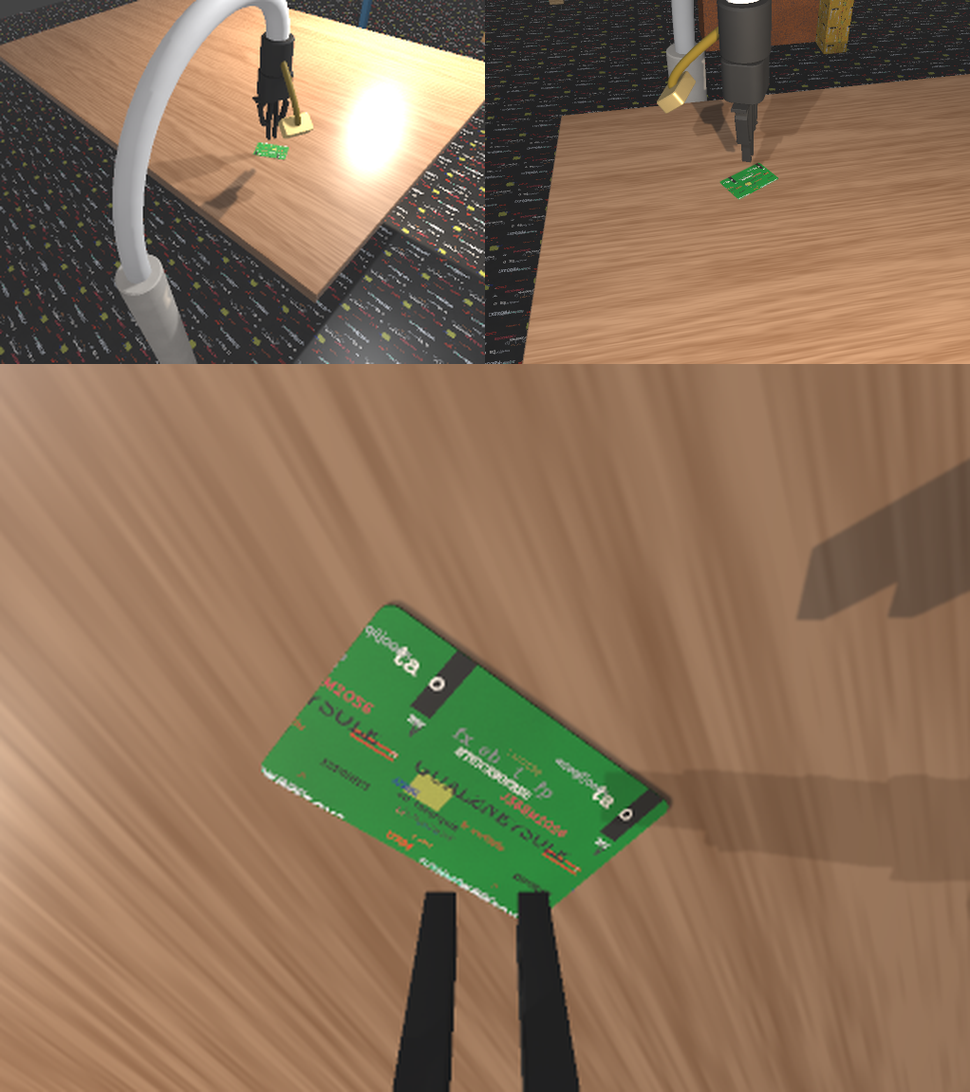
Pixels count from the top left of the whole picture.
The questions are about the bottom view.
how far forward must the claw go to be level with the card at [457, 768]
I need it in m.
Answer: 0.046
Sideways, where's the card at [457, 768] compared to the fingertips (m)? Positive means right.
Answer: -0.007
